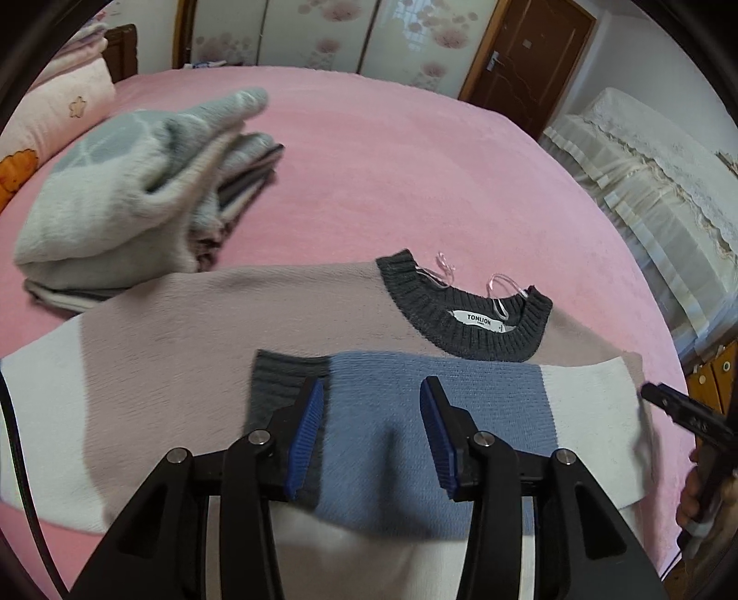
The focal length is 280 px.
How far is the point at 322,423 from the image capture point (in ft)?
0.482

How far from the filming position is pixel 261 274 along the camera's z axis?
0.184m

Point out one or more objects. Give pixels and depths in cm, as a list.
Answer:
- colour-block sweater [185, 351]: 14.4 cm
- dark grey collar [466, 319]: 21.9 cm

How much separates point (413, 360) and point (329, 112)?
1.829 ft

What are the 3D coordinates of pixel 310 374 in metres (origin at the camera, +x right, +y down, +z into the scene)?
(-0.033, 0.036, 0.161)

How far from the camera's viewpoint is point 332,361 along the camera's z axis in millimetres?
169

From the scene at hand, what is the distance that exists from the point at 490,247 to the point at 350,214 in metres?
0.159

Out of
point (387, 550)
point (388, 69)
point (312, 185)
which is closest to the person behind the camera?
point (387, 550)

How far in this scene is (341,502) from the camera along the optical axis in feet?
0.406

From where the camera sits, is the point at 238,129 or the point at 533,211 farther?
the point at 533,211

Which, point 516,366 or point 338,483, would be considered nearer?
point 338,483

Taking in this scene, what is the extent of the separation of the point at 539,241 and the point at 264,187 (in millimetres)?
365

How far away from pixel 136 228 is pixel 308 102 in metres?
0.604

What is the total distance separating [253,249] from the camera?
0.228 metres

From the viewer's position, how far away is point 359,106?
21.78 inches

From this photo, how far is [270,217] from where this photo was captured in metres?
0.255

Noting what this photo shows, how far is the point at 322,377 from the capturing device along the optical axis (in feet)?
0.531

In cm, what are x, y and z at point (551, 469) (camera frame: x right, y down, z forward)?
(5.4, 4.6, 6.1)
